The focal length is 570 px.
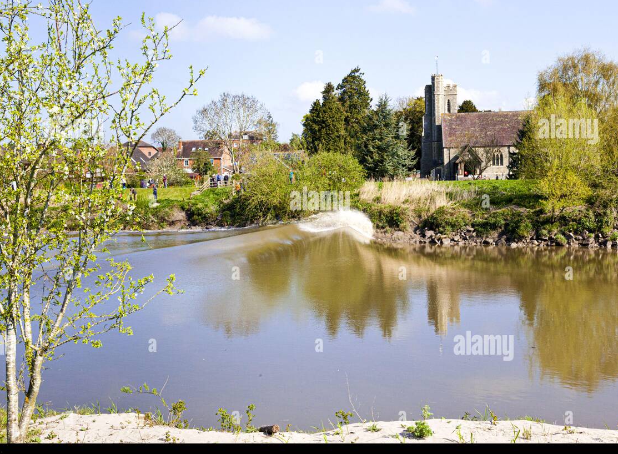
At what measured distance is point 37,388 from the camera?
257 inches

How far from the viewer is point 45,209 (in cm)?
663

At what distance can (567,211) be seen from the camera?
29.4m

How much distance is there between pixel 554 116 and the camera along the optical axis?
29330mm

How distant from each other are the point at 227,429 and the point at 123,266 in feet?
8.94

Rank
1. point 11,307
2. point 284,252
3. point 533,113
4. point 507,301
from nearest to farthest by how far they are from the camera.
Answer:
point 11,307
point 507,301
point 284,252
point 533,113

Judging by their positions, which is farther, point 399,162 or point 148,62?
point 399,162

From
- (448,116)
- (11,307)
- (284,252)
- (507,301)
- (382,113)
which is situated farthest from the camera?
(448,116)

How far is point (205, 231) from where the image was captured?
121ft

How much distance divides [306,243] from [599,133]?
18.7 metres

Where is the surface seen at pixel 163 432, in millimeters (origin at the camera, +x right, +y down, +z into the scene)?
(-1813, 2565, 7147)

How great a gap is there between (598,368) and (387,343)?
4.21 meters

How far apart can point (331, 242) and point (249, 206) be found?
34.2ft

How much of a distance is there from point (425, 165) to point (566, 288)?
45.7 m

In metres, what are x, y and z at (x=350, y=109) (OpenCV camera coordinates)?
(4.23, -12.14, 58.63)

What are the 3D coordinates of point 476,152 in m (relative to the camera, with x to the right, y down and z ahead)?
(15.99, -7.09, 54.27)

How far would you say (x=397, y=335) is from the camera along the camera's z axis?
43.5 ft

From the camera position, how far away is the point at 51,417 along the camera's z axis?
8.02 metres

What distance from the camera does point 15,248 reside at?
6.23 meters

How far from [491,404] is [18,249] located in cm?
719

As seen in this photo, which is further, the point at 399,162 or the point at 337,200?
the point at 399,162

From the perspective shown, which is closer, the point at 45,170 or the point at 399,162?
the point at 45,170
